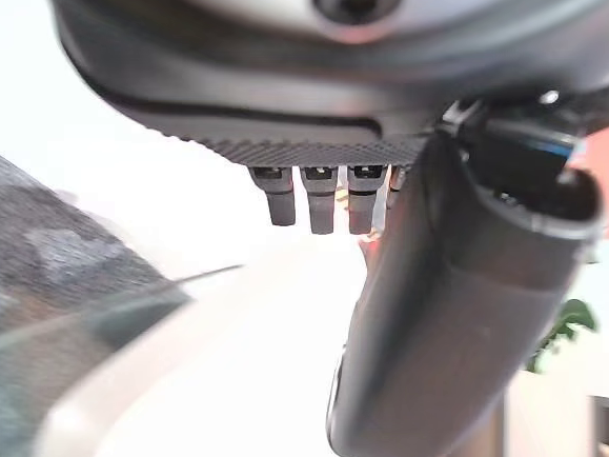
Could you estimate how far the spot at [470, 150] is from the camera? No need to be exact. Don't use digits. Five centimetres.
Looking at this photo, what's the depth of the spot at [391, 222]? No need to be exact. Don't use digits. Seven centimetres.
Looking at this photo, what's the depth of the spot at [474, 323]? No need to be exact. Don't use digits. Six centimetres.
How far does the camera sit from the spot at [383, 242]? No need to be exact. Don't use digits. Seven centimetres.
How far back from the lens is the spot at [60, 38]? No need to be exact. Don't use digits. Six centimetres.
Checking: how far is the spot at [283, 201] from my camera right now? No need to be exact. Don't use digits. Seventeen centimetres.
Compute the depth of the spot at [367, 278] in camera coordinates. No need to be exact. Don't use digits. Eight centimetres.
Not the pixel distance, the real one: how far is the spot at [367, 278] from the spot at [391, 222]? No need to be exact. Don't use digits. Two centimetres.
